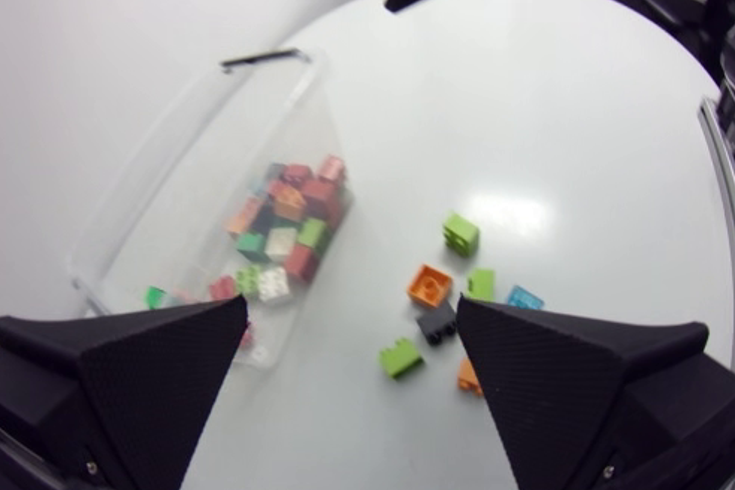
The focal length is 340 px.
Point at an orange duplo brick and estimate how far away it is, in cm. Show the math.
Pixel: (429, 289)
Edge pixels: (421, 303), (438, 270)
Size in the image = sqrt((438 - 421)**2 + (303 - 270)**2) = 37 px
Real size ~ 3.4 cm
Distance from the camera = focal length * real size / size in the image = 340 * 3.4 / 37 = 31.2 cm
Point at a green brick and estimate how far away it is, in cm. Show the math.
Pixel: (462, 233)
Edge pixels: (444, 223), (477, 247)
Size in the image = sqrt((477 - 444)**2 + (247 - 223)**2) = 41 px
Real size ~ 3.9 cm
Distance from the camera = focal length * real size / size in the image = 340 * 3.9 / 41 = 32.3 cm
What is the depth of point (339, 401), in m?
0.278
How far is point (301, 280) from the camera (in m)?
0.331
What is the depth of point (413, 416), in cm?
25.2
